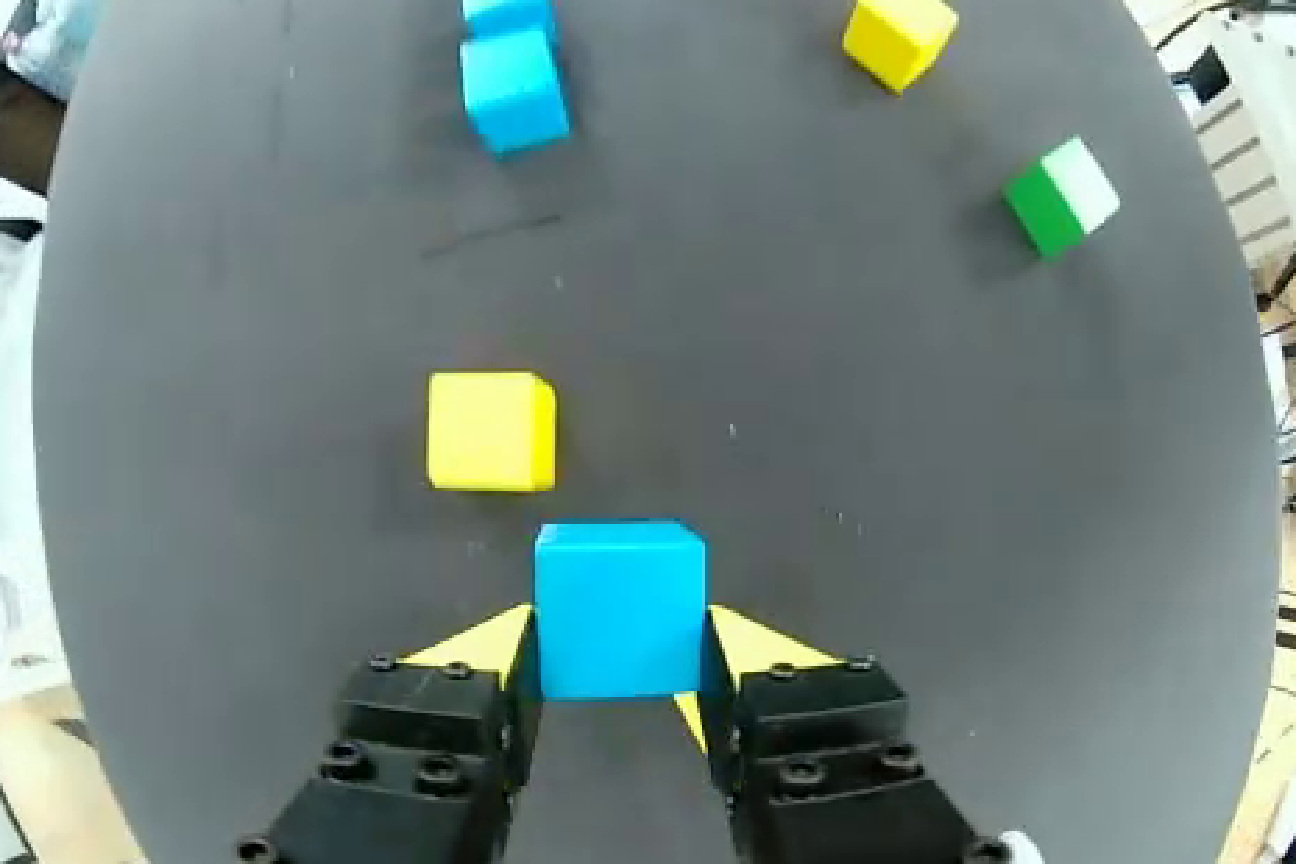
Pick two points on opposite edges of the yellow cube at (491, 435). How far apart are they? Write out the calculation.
Actual size ~ 3.3 cm
Edge pixels: (491, 372), (491, 491)
Apparent size = 491 - 372 = 119 px
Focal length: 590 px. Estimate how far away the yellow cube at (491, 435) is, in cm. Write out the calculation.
Depth = focal length * actual size / apparent size = 590 * 3.3 / 119 = 16.4 cm
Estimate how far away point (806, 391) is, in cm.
18.2
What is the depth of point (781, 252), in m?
0.187
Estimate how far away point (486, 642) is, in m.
0.091
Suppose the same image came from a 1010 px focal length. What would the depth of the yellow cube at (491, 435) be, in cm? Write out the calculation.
Depth = focal length * actual size / apparent size = 1010 * 3.3 / 119 = 28.0 cm
